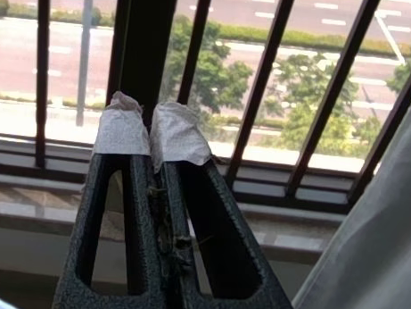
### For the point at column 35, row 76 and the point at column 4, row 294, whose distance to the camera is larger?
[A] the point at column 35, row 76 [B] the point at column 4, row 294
B

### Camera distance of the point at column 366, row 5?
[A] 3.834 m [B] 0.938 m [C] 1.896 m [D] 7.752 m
B

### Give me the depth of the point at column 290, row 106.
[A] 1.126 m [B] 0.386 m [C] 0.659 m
A

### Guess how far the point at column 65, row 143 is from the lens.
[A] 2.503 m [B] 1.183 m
B

